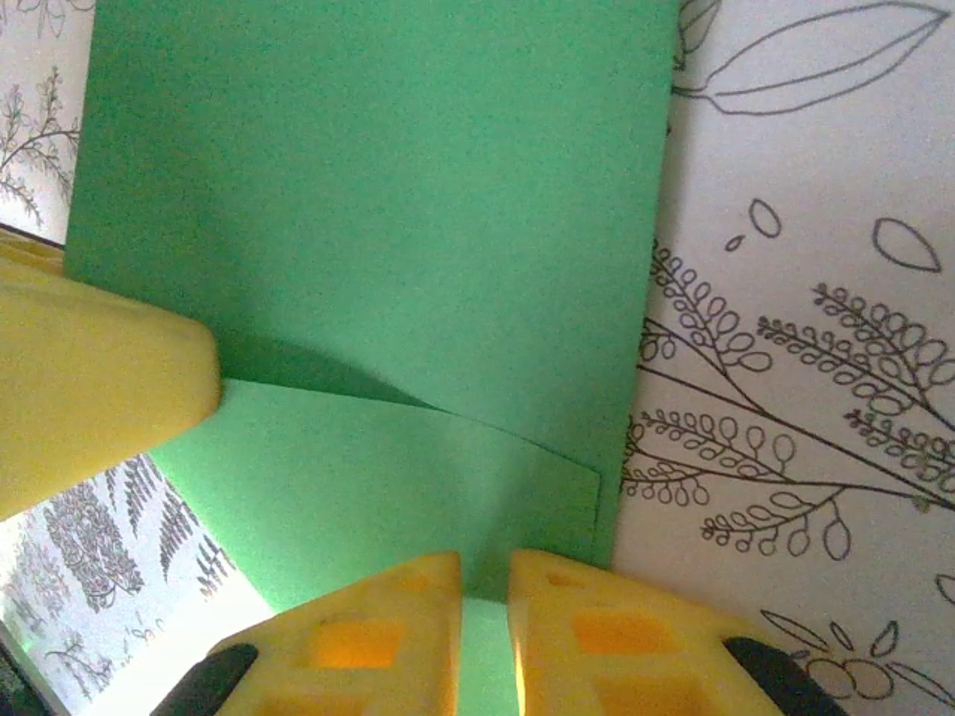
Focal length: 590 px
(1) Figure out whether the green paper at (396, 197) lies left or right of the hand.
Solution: Looks like left.
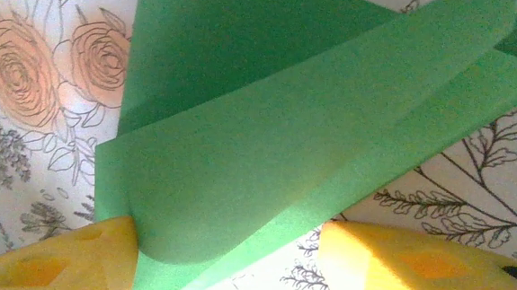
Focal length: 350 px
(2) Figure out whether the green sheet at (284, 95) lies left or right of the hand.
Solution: Looks like right.
